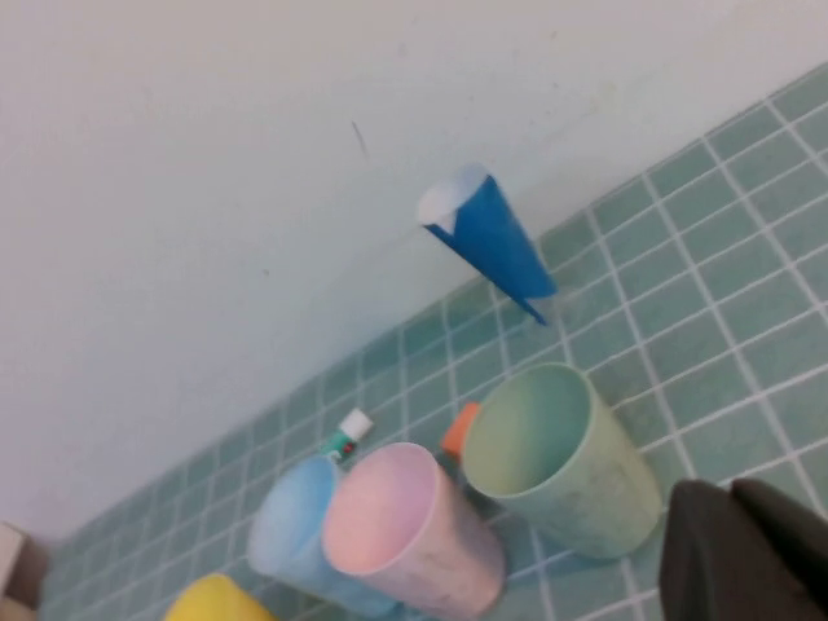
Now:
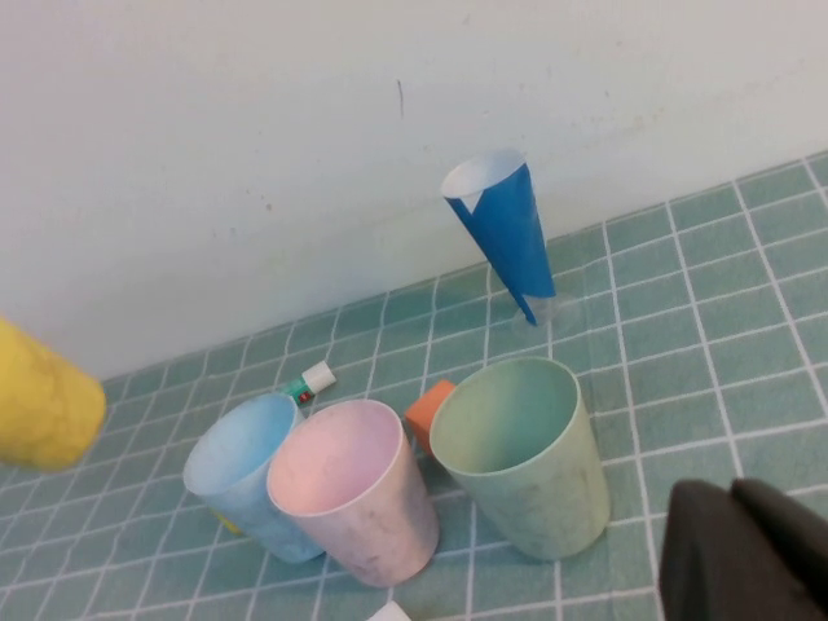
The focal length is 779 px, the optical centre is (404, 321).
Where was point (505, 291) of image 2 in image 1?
[508, 298]
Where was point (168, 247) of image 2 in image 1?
[184, 337]
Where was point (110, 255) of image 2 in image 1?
[133, 358]
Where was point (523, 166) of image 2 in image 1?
[488, 177]
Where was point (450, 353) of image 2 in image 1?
[473, 372]
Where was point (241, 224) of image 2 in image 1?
[246, 298]
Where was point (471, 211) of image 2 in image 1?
[451, 232]
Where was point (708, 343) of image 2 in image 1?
[716, 304]
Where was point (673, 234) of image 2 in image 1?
[656, 204]
